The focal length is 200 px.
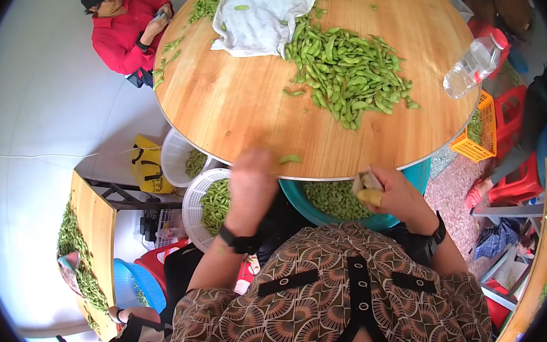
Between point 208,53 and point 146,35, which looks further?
point 146,35

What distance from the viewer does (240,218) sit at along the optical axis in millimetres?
327

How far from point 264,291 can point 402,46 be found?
0.574m

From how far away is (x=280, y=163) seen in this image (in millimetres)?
369

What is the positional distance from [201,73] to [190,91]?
58 millimetres

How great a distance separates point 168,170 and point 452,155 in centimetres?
182.1

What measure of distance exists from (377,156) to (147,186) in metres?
1.158

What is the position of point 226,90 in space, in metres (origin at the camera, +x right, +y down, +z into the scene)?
(-0.111, -0.188, 0.432)

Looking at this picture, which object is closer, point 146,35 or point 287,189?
point 287,189

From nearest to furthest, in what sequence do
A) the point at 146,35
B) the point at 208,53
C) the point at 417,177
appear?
the point at 417,177 → the point at 208,53 → the point at 146,35

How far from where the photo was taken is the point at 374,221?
0.453 meters

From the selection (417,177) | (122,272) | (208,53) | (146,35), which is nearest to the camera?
(417,177)

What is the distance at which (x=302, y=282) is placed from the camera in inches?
8.48

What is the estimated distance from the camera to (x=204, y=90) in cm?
45.6

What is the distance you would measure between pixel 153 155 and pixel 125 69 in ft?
1.922

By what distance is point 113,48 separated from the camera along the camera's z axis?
56.8cm

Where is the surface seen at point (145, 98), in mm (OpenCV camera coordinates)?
(-849, -467, 1060)

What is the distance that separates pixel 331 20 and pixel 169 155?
1.148 m

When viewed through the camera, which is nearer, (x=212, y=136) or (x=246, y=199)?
(x=246, y=199)

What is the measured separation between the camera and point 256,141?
1.285ft

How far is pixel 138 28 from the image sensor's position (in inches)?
23.11

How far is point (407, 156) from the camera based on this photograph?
12.33 inches

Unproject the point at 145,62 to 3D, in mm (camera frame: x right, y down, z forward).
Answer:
(-623, -514, 709)
